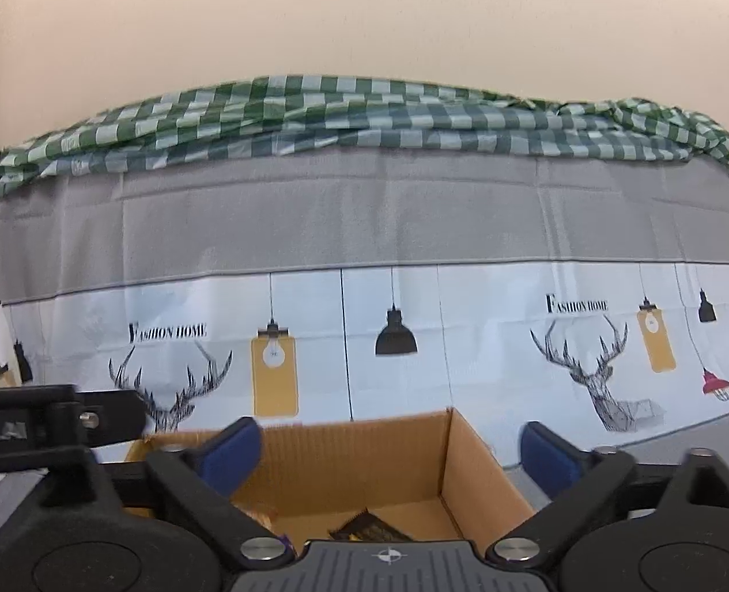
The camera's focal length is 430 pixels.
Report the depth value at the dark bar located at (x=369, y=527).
The dark bar located at (x=369, y=527) sits about 0.33 m away.
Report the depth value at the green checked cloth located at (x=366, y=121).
The green checked cloth located at (x=366, y=121) sits about 0.59 m away.
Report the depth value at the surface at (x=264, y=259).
The surface at (x=264, y=259) sits about 0.58 m away.
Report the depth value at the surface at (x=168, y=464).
The surface at (x=168, y=464) sits about 0.08 m away.
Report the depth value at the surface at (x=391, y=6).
The surface at (x=391, y=6) sits about 0.70 m away.
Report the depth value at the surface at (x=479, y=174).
The surface at (x=479, y=174) sits about 0.62 m away.
